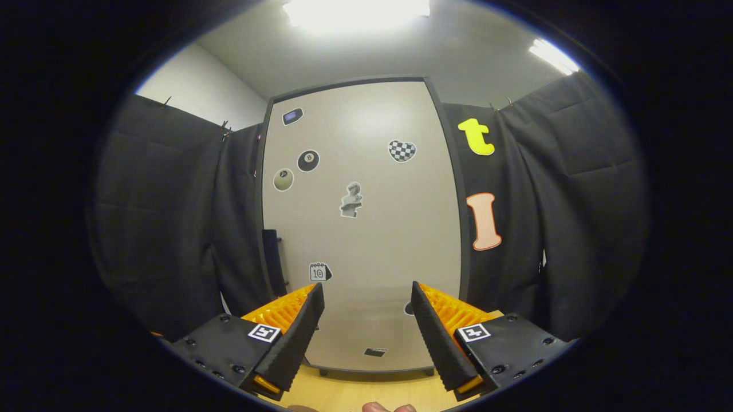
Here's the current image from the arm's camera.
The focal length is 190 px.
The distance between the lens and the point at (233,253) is 29.6 inches.
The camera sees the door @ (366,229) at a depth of 11.4 inches.
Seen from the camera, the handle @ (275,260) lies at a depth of 10.7 inches.
